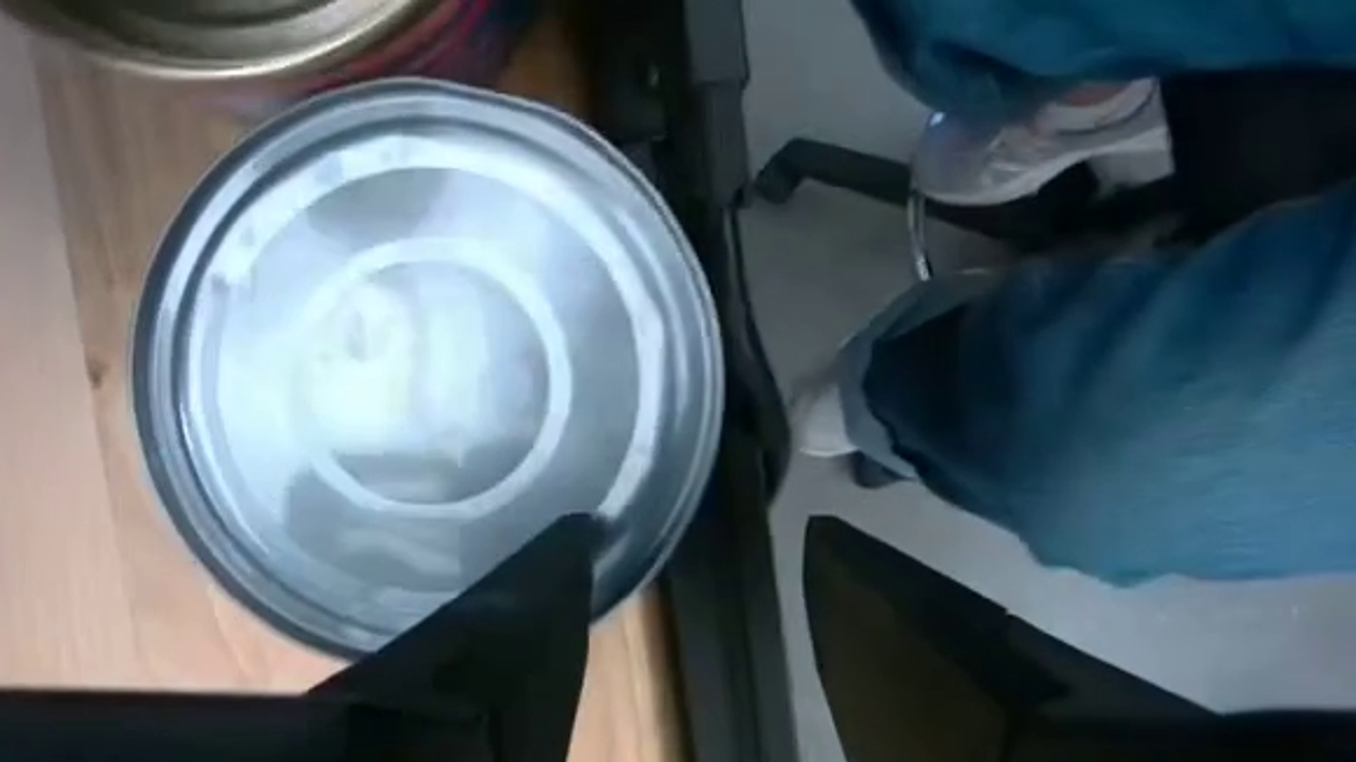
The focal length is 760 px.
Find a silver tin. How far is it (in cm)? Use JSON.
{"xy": [424, 377], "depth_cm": 11.4}
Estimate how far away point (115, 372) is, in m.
0.133
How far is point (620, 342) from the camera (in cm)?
11.1
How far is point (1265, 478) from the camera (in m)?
0.273
